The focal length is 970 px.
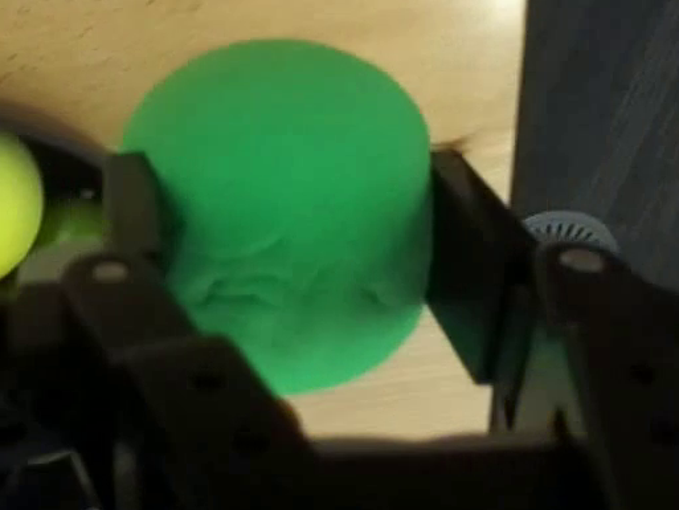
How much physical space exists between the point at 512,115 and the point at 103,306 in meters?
0.311

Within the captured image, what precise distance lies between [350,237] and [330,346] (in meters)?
0.018

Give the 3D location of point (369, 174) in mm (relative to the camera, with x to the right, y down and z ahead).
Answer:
(4, -13, 154)

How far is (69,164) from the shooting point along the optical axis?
13.72 inches

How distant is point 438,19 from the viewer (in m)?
0.373

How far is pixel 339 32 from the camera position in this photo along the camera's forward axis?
0.367m

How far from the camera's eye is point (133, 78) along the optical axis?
352mm

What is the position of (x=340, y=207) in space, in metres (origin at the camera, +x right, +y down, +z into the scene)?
(0.000, -0.007, 0.152)

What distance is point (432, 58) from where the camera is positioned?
0.381 meters

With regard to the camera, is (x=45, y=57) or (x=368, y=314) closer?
(x=368, y=314)

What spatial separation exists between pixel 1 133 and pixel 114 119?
48 mm

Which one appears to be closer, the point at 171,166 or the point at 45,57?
the point at 171,166

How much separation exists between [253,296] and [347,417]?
32.6cm

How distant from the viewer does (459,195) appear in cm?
15.4

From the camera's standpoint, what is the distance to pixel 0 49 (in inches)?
13.08

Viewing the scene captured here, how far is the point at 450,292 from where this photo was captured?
0.511 ft

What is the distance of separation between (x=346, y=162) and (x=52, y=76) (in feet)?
0.730

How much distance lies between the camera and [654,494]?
0.288 ft

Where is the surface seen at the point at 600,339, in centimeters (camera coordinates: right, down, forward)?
(2.6, 0.8, 10.8)
